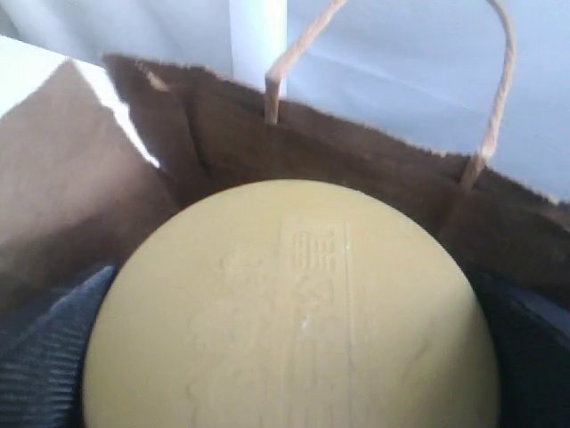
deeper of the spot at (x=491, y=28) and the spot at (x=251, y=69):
The spot at (x=251, y=69).
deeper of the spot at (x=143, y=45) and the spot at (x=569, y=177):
The spot at (x=143, y=45).
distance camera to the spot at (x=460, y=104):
0.55 metres.
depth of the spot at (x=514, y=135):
0.54 metres.
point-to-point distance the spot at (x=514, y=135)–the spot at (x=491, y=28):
0.15 metres.
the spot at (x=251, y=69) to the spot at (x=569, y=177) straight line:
0.42 metres.
